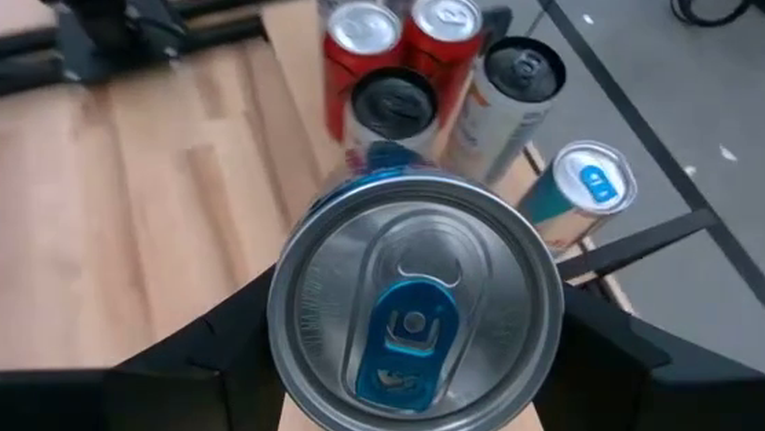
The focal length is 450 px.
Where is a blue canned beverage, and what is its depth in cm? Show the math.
Position in the image: (414, 307)
Endpoints: (293, 234), (534, 394)
Span in the image = √((534 − 293)² + (394 − 234)²) = 289 px
True span ≈ 5.1 cm
Distance from the camera = focal length × true span ÷ span in the image = 450 × 5.1 ÷ 289 = 7.9 cm
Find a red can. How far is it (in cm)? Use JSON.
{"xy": [362, 33], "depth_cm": 33.2}
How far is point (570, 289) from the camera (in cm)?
8.6
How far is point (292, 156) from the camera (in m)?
0.48
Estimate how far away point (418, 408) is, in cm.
7.8
